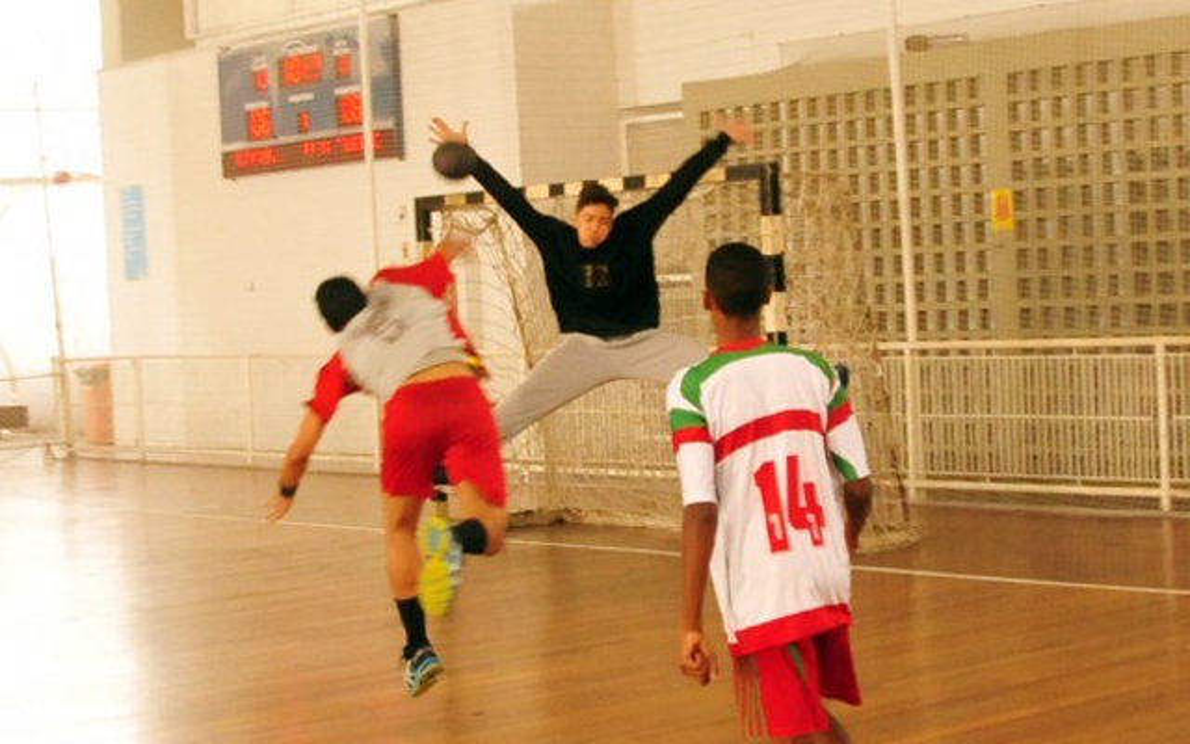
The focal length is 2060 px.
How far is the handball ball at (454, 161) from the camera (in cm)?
907.8
